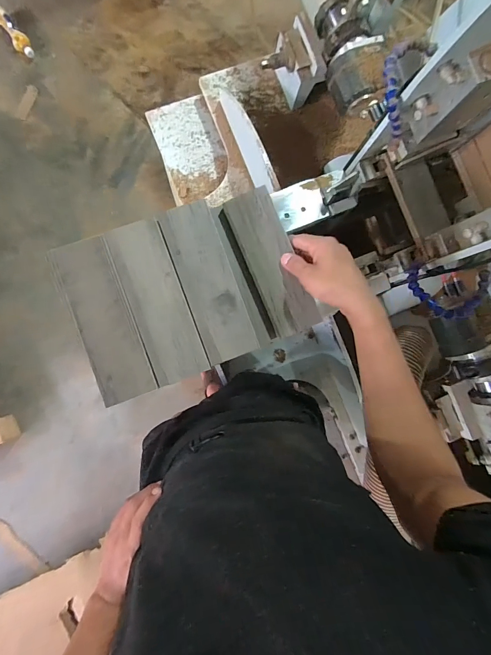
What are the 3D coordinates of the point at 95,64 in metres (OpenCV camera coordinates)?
(-0.575, -1.009, 1.285)

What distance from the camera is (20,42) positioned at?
1.25 m

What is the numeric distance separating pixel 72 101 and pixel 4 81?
239 mm

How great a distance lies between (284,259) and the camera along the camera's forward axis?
1.475ft

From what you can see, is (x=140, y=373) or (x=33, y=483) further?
(x=33, y=483)

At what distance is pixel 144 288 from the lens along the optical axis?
16.30 inches

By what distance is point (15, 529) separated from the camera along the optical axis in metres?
1.27

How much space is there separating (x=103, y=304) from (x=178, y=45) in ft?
4.89

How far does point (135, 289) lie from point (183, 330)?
77 mm

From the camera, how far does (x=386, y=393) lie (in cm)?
38.4

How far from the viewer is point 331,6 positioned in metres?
0.58

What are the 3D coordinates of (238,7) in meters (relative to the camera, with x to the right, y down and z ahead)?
(-0.028, -1.345, 1.408)

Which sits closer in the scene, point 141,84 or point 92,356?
point 92,356

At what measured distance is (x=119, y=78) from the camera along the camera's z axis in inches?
54.31

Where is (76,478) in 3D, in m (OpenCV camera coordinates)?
(-0.654, 0.583, 1.297)

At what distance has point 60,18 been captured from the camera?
1384 mm

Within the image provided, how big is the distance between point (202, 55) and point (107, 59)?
1.248 feet

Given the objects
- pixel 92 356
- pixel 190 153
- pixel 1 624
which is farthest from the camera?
pixel 1 624

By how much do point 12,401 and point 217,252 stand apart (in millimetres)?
1248

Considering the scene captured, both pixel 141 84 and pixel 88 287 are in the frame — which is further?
pixel 141 84

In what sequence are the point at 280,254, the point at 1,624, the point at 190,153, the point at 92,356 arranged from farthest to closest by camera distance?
1. the point at 1,624
2. the point at 190,153
3. the point at 280,254
4. the point at 92,356

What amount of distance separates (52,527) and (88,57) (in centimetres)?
179.7

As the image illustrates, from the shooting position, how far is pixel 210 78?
80.3 cm
